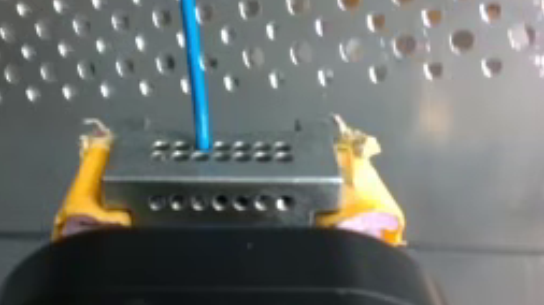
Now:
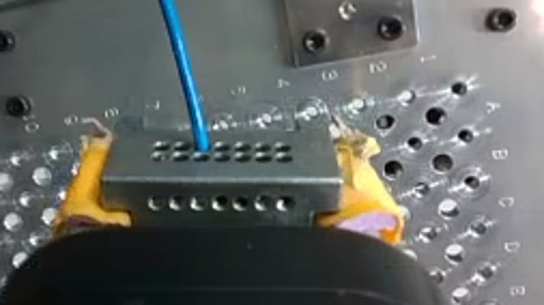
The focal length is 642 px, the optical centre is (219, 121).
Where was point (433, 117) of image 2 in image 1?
out of view
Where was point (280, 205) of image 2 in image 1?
moved
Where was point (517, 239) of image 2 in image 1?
out of view
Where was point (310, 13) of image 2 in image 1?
out of view
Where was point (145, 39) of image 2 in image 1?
out of view
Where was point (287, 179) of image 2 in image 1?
moved
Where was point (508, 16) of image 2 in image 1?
out of view
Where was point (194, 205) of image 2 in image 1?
moved
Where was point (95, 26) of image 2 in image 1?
out of view
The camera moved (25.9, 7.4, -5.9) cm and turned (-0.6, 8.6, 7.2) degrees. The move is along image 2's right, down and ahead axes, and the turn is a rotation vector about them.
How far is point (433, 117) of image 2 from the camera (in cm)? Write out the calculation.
In image 1: out of view, so can't triangulate
Depth by eye ≈ 27.3 cm
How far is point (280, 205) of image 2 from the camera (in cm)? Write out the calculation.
In image 1: it moved, so can't triangulate
Depth by eye ≈ 11.9 cm
